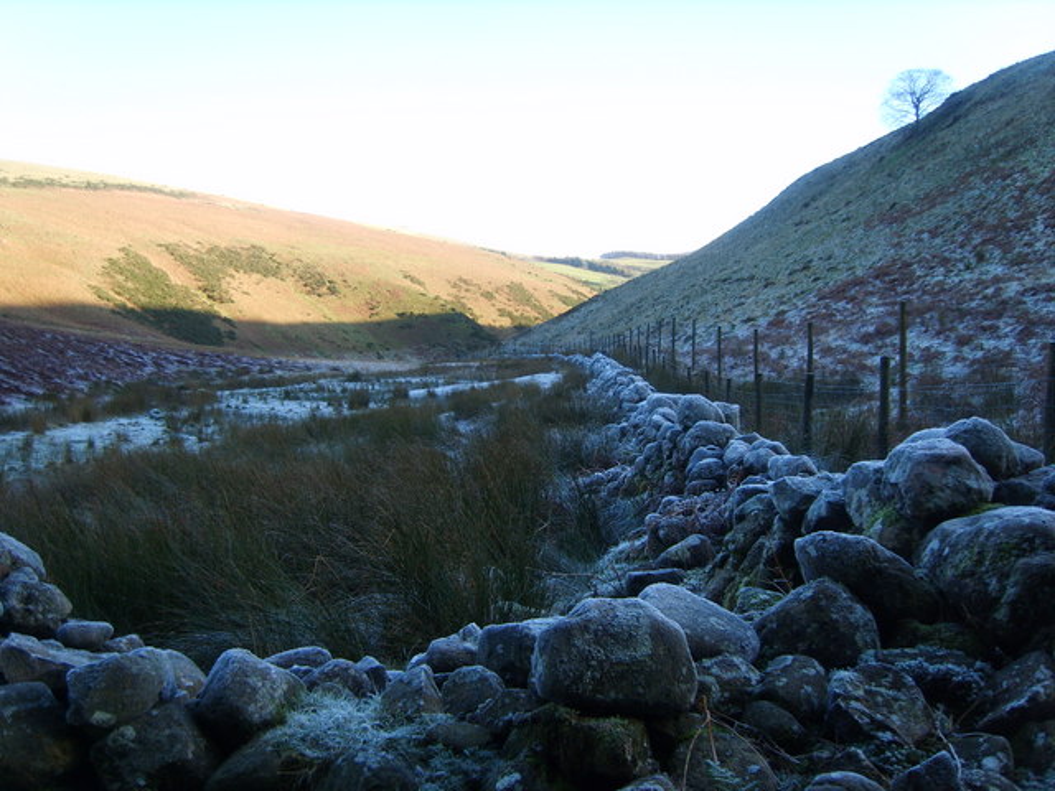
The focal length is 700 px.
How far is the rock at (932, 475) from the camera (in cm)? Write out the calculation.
Edges: (884, 480), (992, 480)
Physical size ~ 34.0 cm
Size in pixels = 992 - 884 = 108 px
Distance = focal length * physical size / size in pixels = 700 * 34.0 / 108 = 220.4 cm
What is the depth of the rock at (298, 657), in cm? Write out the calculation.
Edges: (264, 659), (332, 655)
Physical size ~ 21.4 cm
Size in pixels = sqrt((332 - 264)**2 + (659 - 655)**2) = 68 px
Distance = focal length * physical size / size in pixels = 700 * 21.4 / 68 = 220.3 cm
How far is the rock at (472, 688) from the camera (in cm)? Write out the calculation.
Edges: (444, 708), (500, 677)
Physical size ~ 16.3 cm
Size in pixels = sqrt((500 - 444)**2 + (708 - 677)**2) = 64 px
Distance = focal length * physical size / size in pixels = 700 * 16.3 / 64 = 178.3 cm
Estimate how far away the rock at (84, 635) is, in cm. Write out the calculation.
Edges: (55, 633), (114, 637)
Physical size ~ 20.0 cm
Size in pixels = sqrt((114 - 55)**2 + (637 - 633)**2) = 59 px
Distance = focal length * physical size / size in pixels = 700 * 20.0 / 59 = 237.3 cm
